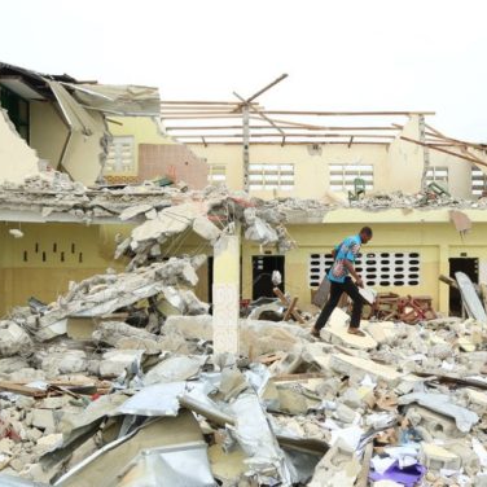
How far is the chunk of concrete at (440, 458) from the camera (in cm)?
493.8
